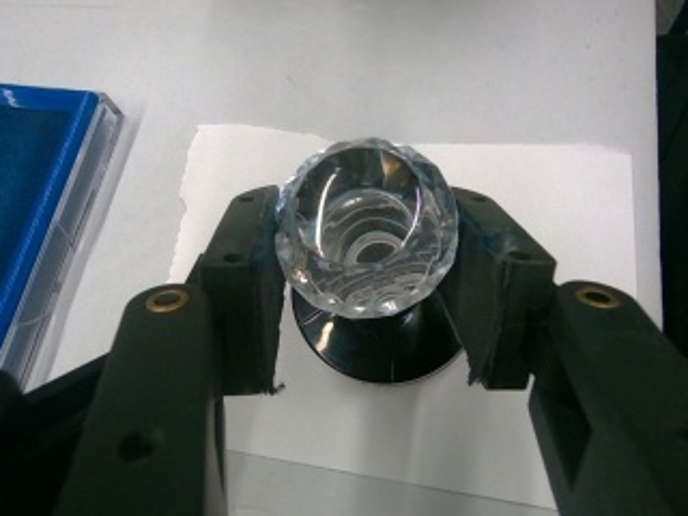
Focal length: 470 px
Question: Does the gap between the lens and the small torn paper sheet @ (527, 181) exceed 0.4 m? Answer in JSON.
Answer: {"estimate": false}

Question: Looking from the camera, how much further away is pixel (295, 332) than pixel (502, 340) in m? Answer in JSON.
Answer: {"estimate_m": 0.056}

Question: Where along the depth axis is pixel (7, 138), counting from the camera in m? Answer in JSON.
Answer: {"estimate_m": 0.165}

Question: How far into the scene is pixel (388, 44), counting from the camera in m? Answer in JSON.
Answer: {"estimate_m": 0.173}

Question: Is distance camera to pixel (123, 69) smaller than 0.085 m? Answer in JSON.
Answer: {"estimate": false}

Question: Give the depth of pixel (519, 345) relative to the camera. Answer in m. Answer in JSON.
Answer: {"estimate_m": 0.084}

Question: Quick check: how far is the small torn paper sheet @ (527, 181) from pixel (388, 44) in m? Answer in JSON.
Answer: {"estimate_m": 0.073}

